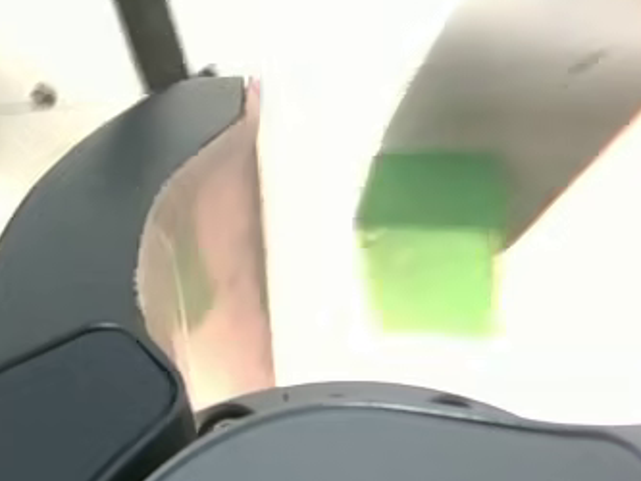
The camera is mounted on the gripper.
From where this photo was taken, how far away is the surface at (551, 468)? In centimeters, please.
It's roughly 5.9 centimeters from the lens.

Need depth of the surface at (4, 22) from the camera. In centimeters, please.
Estimated at 24.0 centimeters.

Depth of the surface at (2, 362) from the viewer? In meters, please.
Depth: 0.070 meters.

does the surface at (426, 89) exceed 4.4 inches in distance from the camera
Yes

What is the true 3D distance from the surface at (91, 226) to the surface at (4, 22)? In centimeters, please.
Estimated: 19.0 centimeters.

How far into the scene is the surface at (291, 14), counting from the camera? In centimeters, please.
I'd estimate 21.8 centimeters.

